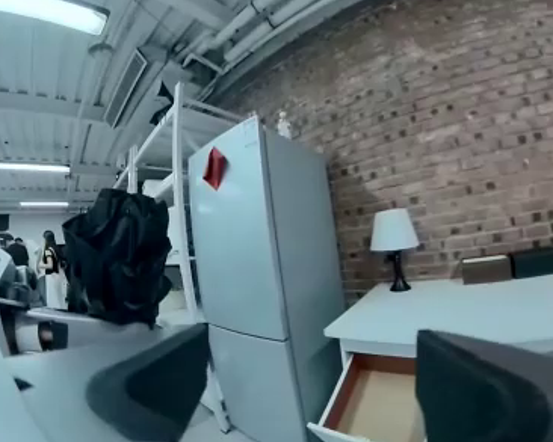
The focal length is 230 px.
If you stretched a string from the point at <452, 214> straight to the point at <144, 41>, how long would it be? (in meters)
2.741
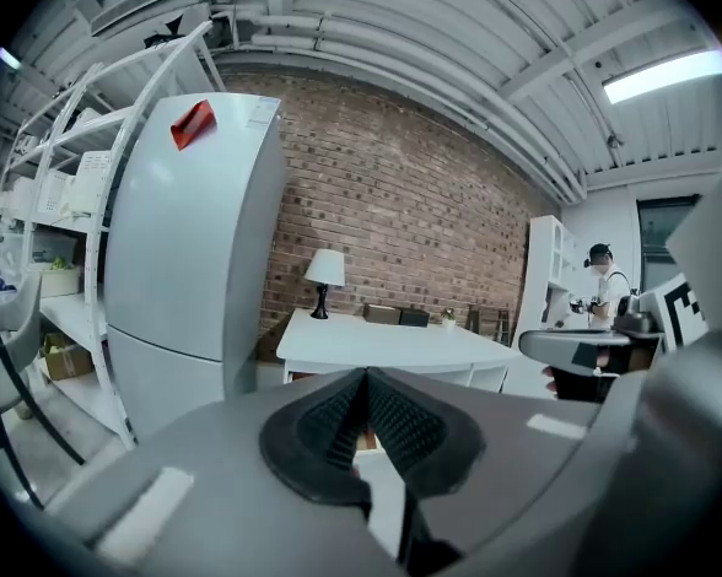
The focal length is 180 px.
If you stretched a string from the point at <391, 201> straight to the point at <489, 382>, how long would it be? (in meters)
1.329
